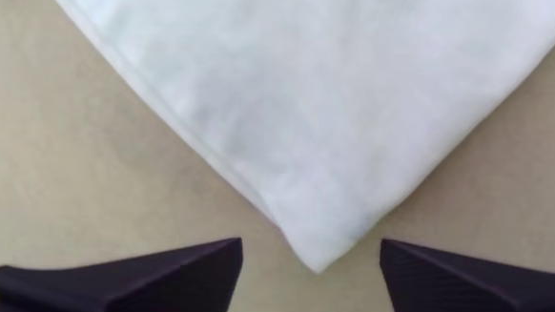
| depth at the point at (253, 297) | 14.7 cm. |
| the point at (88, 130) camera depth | 13.2 cm. |
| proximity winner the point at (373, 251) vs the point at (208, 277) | The point at (208, 277). |
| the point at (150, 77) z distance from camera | 12.2 cm. |
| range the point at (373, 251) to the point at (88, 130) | 13.9 cm. |
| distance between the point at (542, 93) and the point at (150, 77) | 16.6 cm. |
